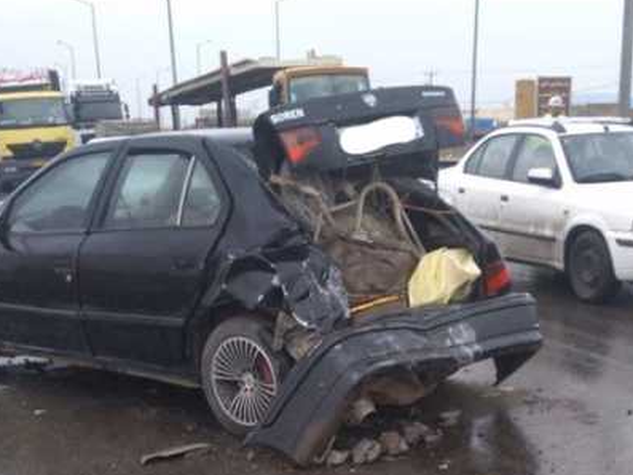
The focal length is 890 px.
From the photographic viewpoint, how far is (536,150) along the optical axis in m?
8.75

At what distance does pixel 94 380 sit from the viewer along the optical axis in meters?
6.20

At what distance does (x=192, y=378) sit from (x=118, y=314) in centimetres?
59

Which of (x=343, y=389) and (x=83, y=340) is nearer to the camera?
(x=343, y=389)

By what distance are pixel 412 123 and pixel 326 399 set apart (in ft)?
5.99

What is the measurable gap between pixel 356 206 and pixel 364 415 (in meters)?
1.37

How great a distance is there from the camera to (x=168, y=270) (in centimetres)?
489

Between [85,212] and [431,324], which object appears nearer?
[431,324]

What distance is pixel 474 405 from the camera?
5.24 meters

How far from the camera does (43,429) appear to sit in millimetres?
5178

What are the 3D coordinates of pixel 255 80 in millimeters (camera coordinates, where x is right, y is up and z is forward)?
(-1613, 4194, 23798)

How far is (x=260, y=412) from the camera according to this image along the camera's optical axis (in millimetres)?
4677

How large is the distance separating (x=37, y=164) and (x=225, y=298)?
2180 centimetres

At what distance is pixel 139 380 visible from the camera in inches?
240

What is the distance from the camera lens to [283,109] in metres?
4.96

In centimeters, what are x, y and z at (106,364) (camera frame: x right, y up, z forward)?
(-128, -77, 542)

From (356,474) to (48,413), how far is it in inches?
86.2

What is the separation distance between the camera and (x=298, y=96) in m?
18.6

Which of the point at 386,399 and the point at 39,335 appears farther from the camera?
the point at 39,335

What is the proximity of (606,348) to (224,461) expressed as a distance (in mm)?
3218

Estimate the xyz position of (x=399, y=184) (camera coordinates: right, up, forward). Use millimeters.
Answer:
(505, 325, 5387)
